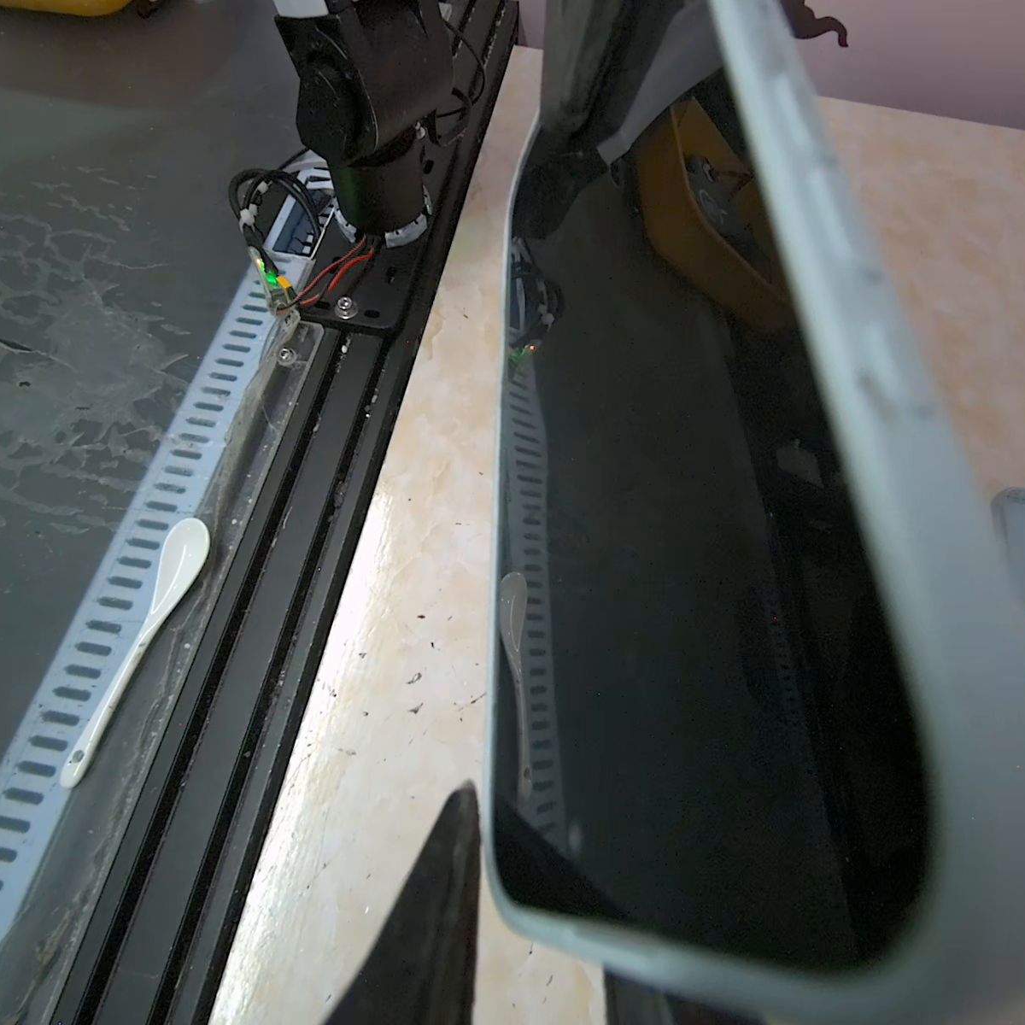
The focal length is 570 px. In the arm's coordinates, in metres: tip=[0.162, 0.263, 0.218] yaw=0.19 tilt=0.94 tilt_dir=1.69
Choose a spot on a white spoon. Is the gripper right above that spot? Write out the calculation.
White spoon: pixel (185, 546)
Going straight down, the gripper lands at: (490, 802)
Offset right in the picture ≈ -0.168 m
Offset up in the picture ≈ 0.118 m
Picture right, in the arm's axes = (cos(yaw), sin(yaw)) = (cos(0.19), sin(0.19)) = (0.982, 0.189)
Picture up, in the arm's axes = (-sin(yaw), cos(yaw)) = (-0.189, 0.982)
Move = offset right * picture right + offset up * picture up = -0.168 * (0.982, 0.189) + 0.118 * (-0.189, 0.982) = (-0.187, 0.084) m
Target = tip + move = (0.162, 0.263) + (-0.187, 0.084) = (-0.025, 0.347) m
Length of the move = sqrt((-0.187)^2 + 0.084^2) = 0.205 m
Lined up (within 0.02 m)? 0.205 >= 0.02, so no
